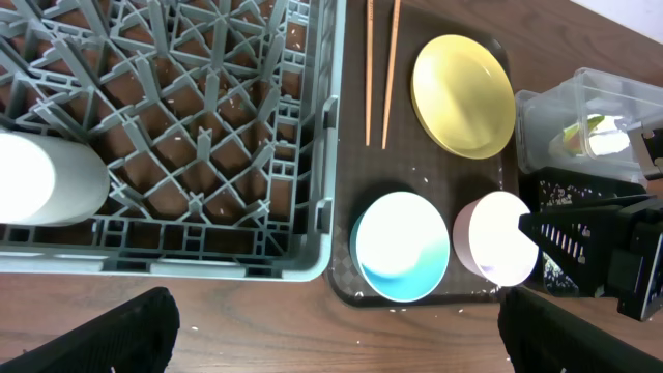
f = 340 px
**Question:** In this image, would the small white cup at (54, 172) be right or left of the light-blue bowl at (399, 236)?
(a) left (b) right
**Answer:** a

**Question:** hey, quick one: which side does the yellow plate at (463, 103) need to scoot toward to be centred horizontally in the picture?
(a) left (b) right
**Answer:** a

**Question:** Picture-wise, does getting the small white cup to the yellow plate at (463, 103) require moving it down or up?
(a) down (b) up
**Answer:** b

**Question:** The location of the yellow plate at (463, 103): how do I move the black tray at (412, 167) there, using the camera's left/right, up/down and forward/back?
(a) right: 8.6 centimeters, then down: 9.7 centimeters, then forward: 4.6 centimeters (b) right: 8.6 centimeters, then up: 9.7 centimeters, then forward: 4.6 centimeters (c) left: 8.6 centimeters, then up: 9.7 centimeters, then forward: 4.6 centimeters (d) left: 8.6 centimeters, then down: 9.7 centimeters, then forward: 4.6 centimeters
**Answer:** b

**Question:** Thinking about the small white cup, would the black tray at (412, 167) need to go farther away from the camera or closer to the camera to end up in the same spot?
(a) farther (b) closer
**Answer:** b

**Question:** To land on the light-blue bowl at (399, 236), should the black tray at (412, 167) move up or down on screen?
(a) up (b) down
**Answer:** b

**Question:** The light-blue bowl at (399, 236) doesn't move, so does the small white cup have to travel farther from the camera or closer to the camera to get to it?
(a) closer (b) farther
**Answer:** b

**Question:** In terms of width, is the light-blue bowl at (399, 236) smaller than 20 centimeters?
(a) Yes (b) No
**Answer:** a

